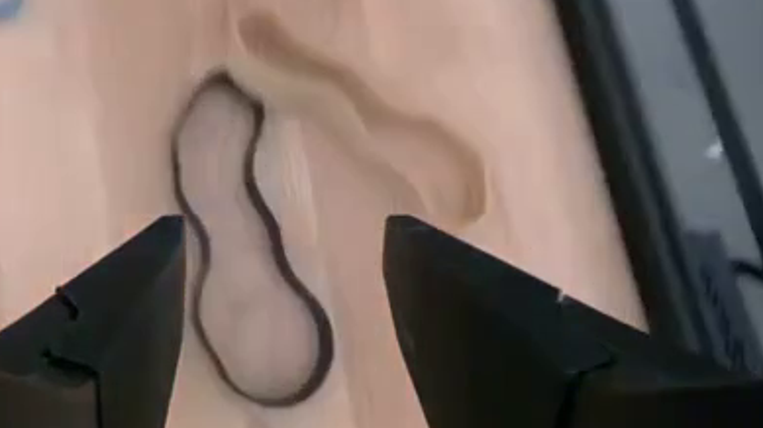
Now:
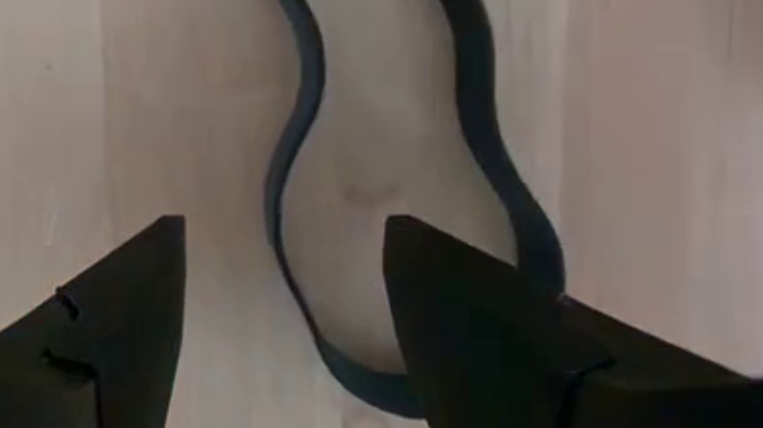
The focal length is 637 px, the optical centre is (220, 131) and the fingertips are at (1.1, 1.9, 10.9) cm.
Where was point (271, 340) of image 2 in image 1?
[197, 385]
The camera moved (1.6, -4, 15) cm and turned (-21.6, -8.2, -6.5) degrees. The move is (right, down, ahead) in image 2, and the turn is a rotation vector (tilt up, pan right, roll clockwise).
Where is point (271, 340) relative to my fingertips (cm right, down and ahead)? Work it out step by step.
In image 1: (197, 385)
Lens distortion: small
Corrected for the turn = (197, 385) rotated by (21.6, 8.2, 6.5) degrees = (274, 134)
Disparity in y = 134 - 340 = -206 px
Pixels from centre = 134 - 131 = 3 px
Depth = (focal length * move down - pixels from centre * move ahead) / disparity = (637 * (-4) - 3 * 15) / (-206) = (-2548 - 45) / (-206) = -2593 / (-206) = 12.6 cm
Right of the camera = (x - centre x) * depth / focal length = (271 - 220) * 12.6 / 637 = 1.0 cm
Down from the camera = (y - centre y) * depth / focal length = (340 - 131) * 12.6 / 637 = 4.1 cm
From the fingertips = (right, down, depth) - fingertips = (1.0, 4.1, 12.6) - (1.1, 1.9, 10.9) = (-0.1, 2.2, 1.7) cm
Between the fingers? no
